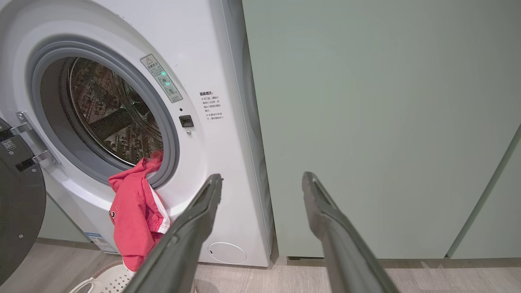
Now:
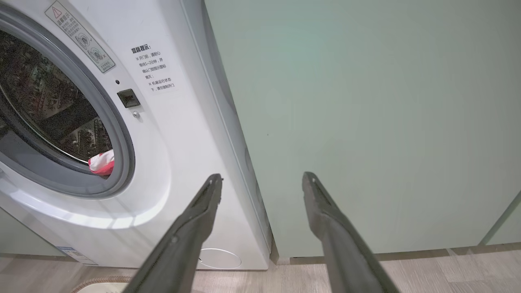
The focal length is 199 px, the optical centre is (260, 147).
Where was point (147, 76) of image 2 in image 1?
[206, 110]
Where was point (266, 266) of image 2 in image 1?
[266, 263]
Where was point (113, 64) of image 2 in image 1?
[181, 98]
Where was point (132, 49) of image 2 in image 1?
[200, 93]
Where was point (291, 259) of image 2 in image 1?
[288, 260]
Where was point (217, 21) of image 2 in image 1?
[258, 83]
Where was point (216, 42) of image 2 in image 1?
[256, 94]
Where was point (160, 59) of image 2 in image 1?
[217, 101]
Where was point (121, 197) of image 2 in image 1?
[160, 192]
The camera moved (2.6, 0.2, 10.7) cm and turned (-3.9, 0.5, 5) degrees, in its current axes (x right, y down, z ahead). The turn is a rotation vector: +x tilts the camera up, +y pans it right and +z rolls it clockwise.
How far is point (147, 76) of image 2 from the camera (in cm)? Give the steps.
Same point in image 1: (206, 110)
Lens distortion: small
Corrected for the turn = (206, 110) rotated by (3.9, -0.5, -5) degrees = (200, 101)
Disparity in x = 200 - 147 = 53 px
Pixels from centre = 200 - 260 = -60 px
Depth = (focal length * move right - pixels from centre * move ahead) / disparity = (199 * 2.6 - (-60) * 10.7) / 53 = (517.4 - (-642)) / 53 = 1159.4 / 53 = 21.9 cm
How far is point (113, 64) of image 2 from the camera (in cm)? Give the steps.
Same point in image 1: (181, 98)
Lens distortion: too large to triangulate
Depth ~ 22.8 cm
